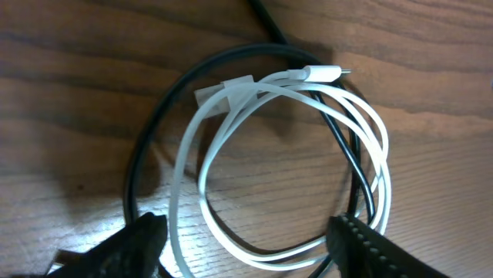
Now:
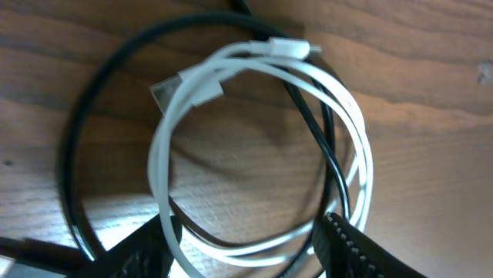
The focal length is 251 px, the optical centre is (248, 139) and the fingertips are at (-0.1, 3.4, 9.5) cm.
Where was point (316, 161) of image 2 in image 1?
[342, 171]
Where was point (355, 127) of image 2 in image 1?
[377, 140]
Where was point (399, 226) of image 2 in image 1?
[416, 227]
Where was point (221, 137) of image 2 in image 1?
[258, 153]
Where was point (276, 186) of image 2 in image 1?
[306, 195]
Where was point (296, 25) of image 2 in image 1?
[325, 49]
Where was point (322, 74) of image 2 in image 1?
[349, 96]
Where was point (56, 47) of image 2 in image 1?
[118, 83]
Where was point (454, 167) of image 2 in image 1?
[469, 169]
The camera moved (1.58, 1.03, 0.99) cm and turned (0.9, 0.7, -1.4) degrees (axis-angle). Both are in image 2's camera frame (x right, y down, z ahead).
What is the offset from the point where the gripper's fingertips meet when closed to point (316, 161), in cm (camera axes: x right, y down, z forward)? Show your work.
Same point in image 1: (342, 171)
Lens distortion: small
Corrected for the turn = (342, 171) rotated by (-0.9, -0.7, 1.4) degrees = (338, 177)
Parallax in x = 338 - 316 = 22 px
Pixels from centre = 338 - 248 = 90 px
Depth = (focal length × move right - pixels from centre × move ahead) / parallax = (251 × 1.58 - 90 × 0.99) / 22 = (396.58 - 89.1) / 22 = 307.48 / 22 = 14.0 cm
Right of the camera = (x - centre x) × depth / focal length = (316 - 248) × 14.0 / 251 = 3.8 cm
Down from the camera = (y - centre y) × depth / focal length = (161 - 139) × 14.0 / 251 = 1.2 cm
From the fingertips = (right, down, depth) - fingertips = (3.8, 1.2, 14.0) - (-0.1, 3.4, 9.5) = (3.9, -2.2, 4.5) cm
Between the fingers? no
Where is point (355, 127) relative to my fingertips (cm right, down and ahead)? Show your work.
Same point in image 1: (377, 140)
Lens distortion: small
Corrected for the turn = (377, 140) rotated by (-0.9, -0.7, 1.4) degrees = (373, 147)
Parallax in y = 147 - 127 = 20 px
Pixels from centre = 147 - 139 = 8 px
Depth = (focal length × move down - pixels from centre × move ahead) / parallax = (251 × 1.03 - 8 × 0.99) / 20 = (258.53 - 7.92) / 20 = 250.61 / 20 = 12.5 cm
Right of the camera = (x - centre x) × depth / focal length = (355 - 248) × 12.5 / 251 = 5.3 cm
Down from the camera = (y - centre y) × depth / focal length = (127 - 139) × 12.5 / 251 = -0.6 cm
From the fingertips = (right, down, depth) - fingertips = (5.3, -0.6, 12.5) - (-0.1, 3.4, 9.5) = (5.4, -4.0, 3.0) cm
Between the fingers? no
